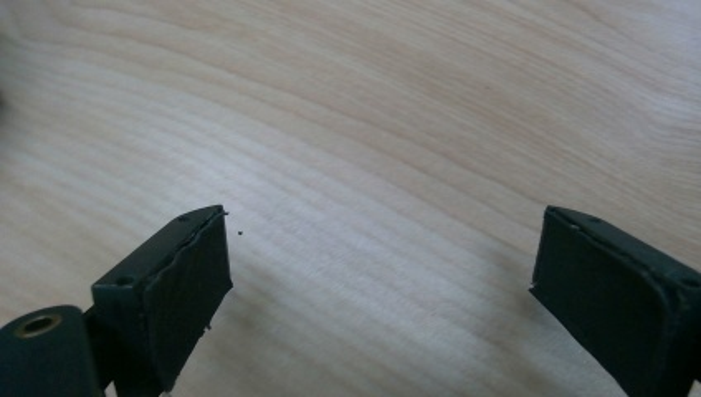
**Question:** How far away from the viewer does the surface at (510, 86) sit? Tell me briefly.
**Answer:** Close to 0.136 m.

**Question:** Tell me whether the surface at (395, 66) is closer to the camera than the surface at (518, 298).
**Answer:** nope

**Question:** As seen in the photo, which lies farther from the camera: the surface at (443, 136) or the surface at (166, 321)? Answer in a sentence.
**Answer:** It's the surface at (443, 136).

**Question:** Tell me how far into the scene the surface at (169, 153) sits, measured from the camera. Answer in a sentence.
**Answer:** Its depth is about 0.128 m.

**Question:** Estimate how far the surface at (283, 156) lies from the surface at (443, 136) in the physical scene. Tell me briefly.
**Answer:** About 0.057 m apart.

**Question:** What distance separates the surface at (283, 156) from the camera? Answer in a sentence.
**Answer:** I'd say 0.126 m.

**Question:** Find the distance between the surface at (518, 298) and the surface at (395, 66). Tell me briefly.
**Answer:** Around 0.094 m.

